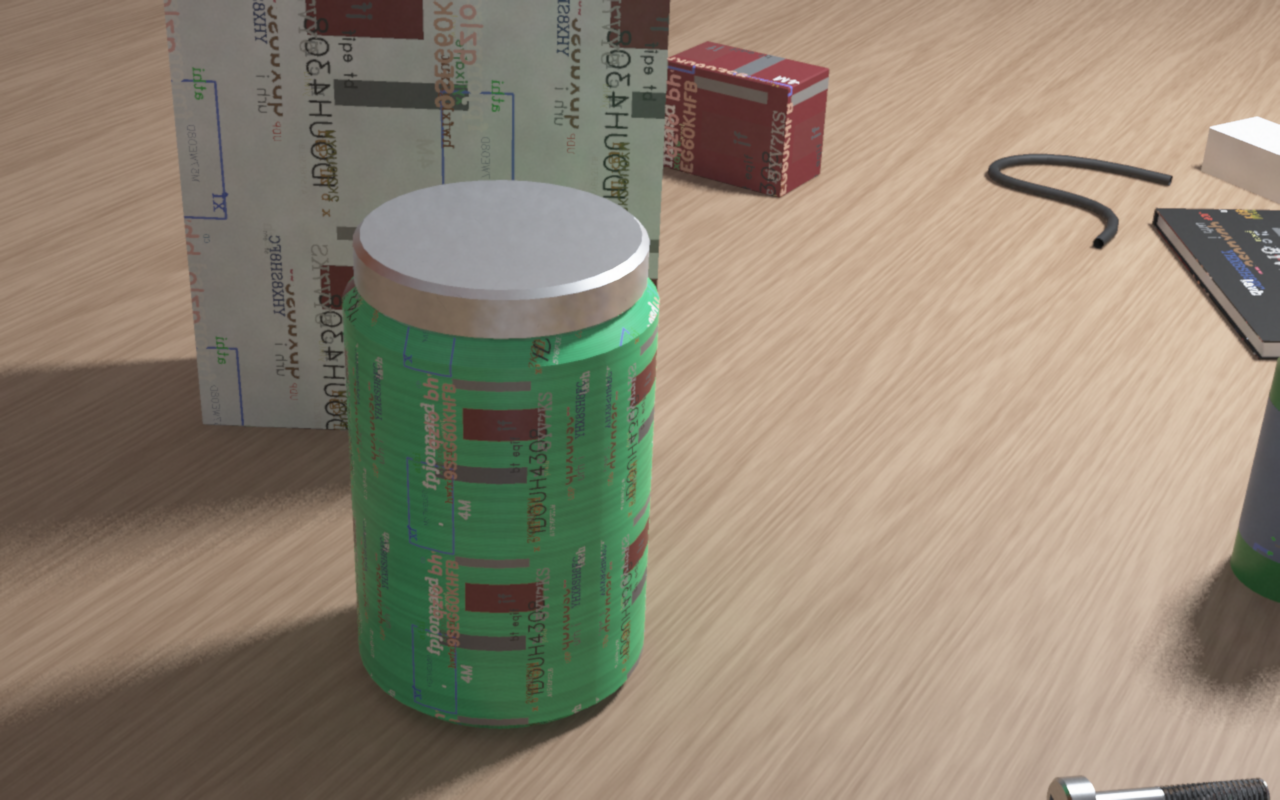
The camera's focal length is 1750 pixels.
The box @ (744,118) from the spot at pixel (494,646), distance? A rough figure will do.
about 47 centimeters

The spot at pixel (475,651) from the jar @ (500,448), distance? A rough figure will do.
about 7 centimeters

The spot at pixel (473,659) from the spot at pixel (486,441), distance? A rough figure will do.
about 7 centimeters

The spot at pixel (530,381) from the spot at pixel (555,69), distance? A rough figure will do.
about 18 centimeters

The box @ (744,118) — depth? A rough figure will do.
about 90 centimeters

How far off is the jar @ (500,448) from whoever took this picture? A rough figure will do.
about 47 centimeters

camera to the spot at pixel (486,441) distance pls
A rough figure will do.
about 47 centimeters

